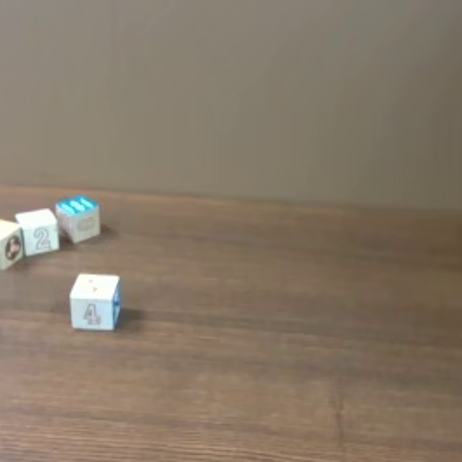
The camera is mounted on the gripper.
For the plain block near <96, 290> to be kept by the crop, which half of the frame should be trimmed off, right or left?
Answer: right
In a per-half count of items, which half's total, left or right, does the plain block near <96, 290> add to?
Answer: left
